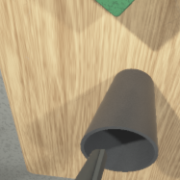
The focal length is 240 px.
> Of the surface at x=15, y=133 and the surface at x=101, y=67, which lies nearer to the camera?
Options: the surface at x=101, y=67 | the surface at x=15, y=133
the surface at x=101, y=67
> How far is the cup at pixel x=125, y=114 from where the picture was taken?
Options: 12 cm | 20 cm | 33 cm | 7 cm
20 cm
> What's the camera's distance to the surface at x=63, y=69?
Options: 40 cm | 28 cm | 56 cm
28 cm
